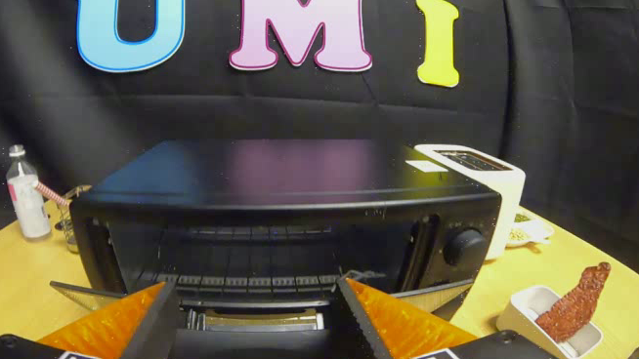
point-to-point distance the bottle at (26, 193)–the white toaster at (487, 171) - 737 millimeters
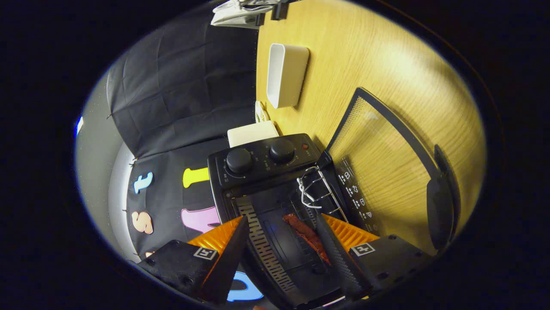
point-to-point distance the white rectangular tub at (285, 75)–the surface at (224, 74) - 899 millimeters
